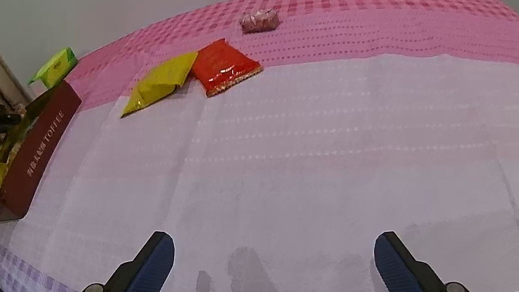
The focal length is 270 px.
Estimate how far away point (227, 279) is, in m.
0.14
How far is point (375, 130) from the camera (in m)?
0.18
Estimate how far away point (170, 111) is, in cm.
25.6
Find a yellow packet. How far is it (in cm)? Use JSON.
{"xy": [163, 83], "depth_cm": 26.0}
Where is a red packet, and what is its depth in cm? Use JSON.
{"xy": [225, 70], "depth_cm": 25.7}
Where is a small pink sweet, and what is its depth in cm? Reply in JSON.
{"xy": [260, 21], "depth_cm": 31.0}
